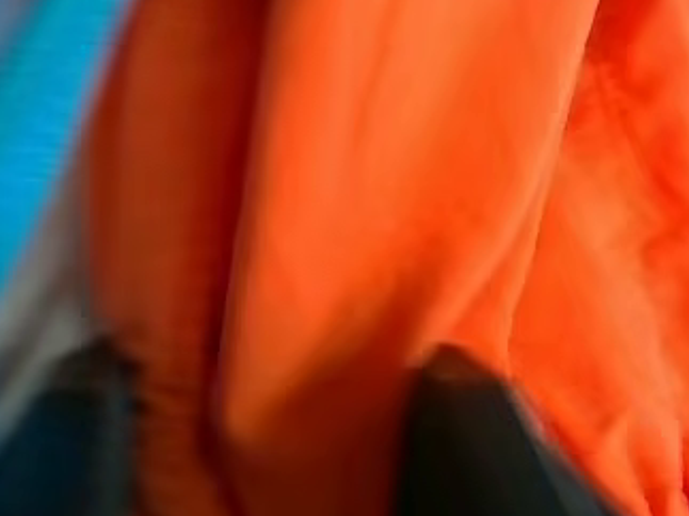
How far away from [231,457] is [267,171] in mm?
28

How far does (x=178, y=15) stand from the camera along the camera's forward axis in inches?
3.23

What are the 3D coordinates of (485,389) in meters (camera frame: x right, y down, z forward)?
(0.013, 0.012, 0.080)

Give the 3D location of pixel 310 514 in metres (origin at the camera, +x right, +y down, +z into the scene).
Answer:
(-0.003, 0.026, 0.084)

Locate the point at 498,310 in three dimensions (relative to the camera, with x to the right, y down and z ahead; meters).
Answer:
(0.018, 0.006, 0.103)

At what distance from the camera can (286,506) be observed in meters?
0.084

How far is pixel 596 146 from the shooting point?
0.445ft

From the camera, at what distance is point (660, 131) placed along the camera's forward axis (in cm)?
14.0

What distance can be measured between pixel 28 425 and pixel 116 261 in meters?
0.020

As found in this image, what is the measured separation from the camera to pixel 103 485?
65 mm

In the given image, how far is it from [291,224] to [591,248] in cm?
6.5

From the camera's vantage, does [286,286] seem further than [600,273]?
No

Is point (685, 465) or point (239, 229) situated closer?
point (239, 229)

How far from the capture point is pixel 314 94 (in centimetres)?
8.2

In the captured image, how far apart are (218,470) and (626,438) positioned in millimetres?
64

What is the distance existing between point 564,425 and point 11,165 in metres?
0.079

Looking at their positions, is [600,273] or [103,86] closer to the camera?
[103,86]

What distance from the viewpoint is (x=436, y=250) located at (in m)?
0.093

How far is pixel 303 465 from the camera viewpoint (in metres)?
0.084

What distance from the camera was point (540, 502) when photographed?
0.234 ft

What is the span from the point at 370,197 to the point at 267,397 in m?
0.023
